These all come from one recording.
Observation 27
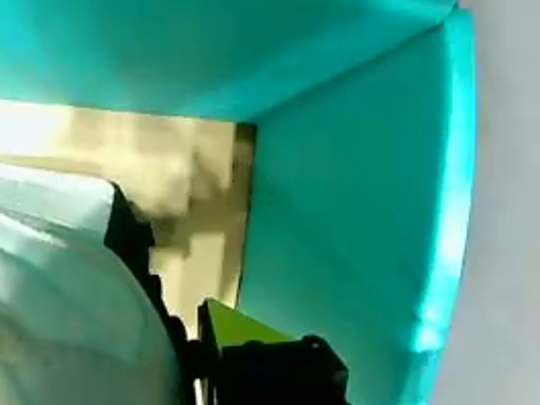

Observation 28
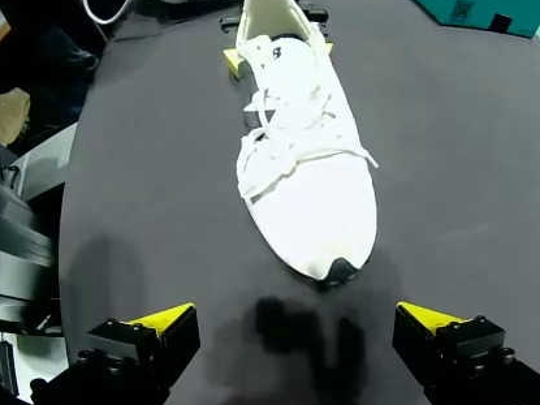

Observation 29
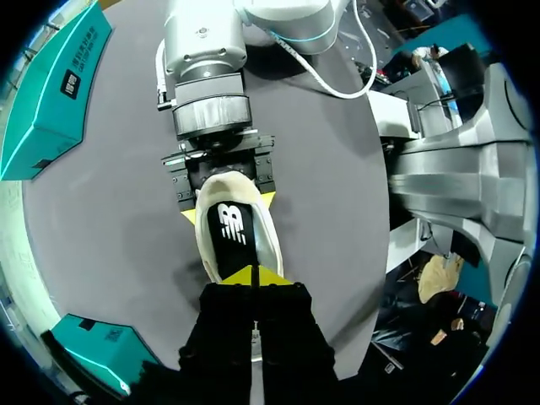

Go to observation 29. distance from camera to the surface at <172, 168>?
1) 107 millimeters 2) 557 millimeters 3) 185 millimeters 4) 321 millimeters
3) 185 millimeters
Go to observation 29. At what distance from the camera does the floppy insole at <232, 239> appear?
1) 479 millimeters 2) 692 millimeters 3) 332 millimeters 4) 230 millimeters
4) 230 millimeters
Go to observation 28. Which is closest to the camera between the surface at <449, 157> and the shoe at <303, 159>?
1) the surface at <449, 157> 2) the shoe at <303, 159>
2) the shoe at <303, 159>
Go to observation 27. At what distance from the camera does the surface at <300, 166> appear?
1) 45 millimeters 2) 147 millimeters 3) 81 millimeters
2) 147 millimeters
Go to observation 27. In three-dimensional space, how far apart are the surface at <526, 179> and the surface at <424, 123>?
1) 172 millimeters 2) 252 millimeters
2) 252 millimeters
